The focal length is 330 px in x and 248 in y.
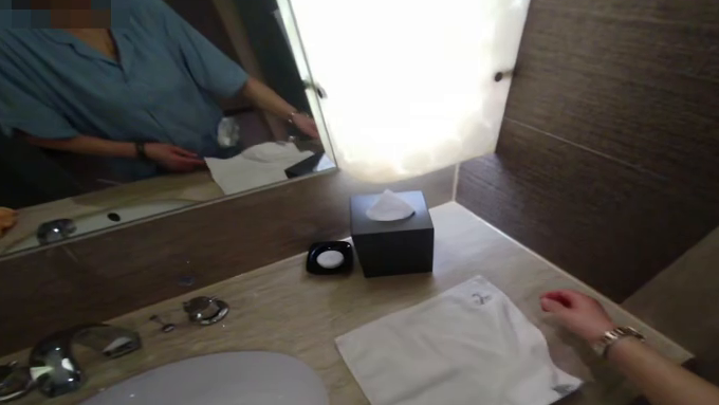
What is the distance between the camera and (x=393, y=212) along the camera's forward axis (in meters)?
0.553

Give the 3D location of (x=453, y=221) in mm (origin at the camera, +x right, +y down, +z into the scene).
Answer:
(212, 54, 748)

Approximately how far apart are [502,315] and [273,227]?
466 mm

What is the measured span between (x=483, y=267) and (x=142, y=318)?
0.619m

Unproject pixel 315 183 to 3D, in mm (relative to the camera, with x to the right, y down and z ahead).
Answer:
(-76, -41, 664)

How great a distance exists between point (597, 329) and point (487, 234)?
0.370m

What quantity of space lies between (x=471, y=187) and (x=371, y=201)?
27.7cm

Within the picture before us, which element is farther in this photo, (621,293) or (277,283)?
(277,283)

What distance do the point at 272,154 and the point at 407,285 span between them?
0.709 meters

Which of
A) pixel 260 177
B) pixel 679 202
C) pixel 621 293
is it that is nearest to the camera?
pixel 679 202

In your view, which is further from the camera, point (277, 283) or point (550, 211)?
point (277, 283)

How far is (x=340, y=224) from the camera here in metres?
0.704

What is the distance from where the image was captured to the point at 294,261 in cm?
67.4

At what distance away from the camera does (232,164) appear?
1093 mm

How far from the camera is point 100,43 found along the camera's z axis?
961mm

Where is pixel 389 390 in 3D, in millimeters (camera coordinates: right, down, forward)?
(37, 345, 399)

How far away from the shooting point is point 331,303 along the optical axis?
0.567 m

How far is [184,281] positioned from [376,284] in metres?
0.343

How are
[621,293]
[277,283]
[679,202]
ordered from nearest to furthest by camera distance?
1. [679,202]
2. [621,293]
3. [277,283]

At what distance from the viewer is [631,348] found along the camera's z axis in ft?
0.921

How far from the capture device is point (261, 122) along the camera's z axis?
2.474 metres

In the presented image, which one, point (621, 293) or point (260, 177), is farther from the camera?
point (260, 177)

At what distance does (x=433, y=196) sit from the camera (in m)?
0.817
